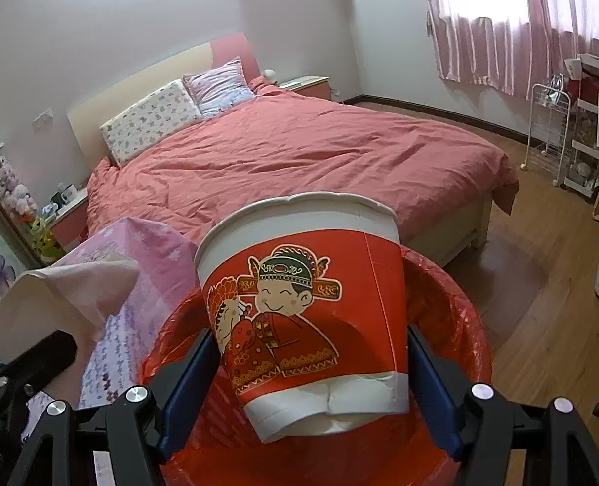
Pick the farther one: pixel (366, 195) or pixel (367, 11).
1) pixel (367, 11) 2) pixel (366, 195)
1
How far is pixel (312, 35) beyond pixel (65, 271) as seen from the camera?
1) 6654 millimeters 2) 3823 millimeters 3) 2197 millimeters
3
I need the actual distance from pixel (164, 267) to pixel (467, 419), not the on-screen one.
1) 338 millimeters 2) 813 millimeters 3) 524 millimeters
3
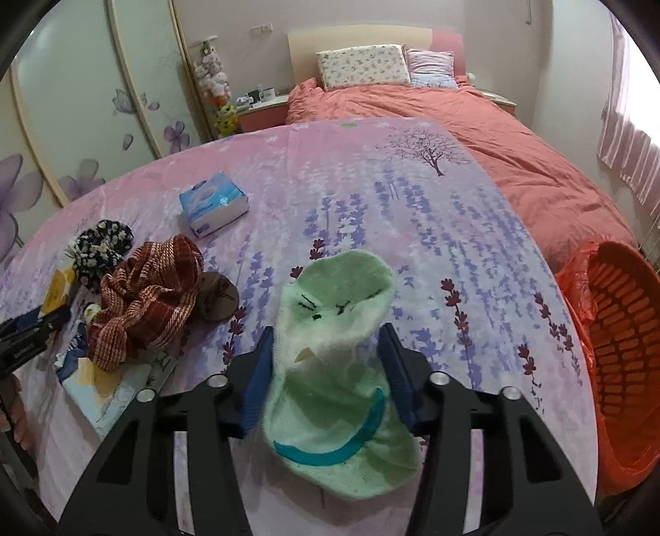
Pick the farther one: pixel (273, 173) or pixel (144, 158).
1) pixel (273, 173) 2) pixel (144, 158)
2
How far is pixel (405, 57) beyond pixel (418, 231) as seen from the camera?
1) 2610 millimeters 2) 11403 millimeters 3) 1249 millimeters 4) 5456 millimeters
3
I need the actual distance from pixel (418, 231) to pixel (282, 72), not the on-screen one.
1) 4645 millimeters 2) 494 millimeters 3) 2201 millimeters 4) 1043 millimeters
3
